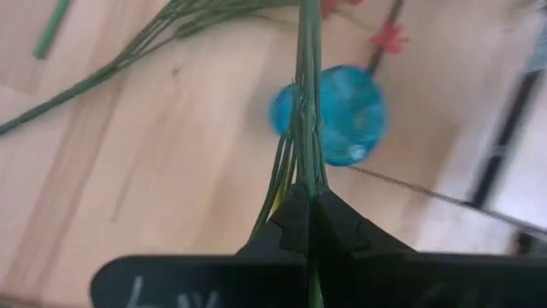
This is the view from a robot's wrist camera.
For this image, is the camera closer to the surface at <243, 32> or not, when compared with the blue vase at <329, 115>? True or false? False
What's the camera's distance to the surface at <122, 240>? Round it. 0.22 m
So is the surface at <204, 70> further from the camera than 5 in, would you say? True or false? True
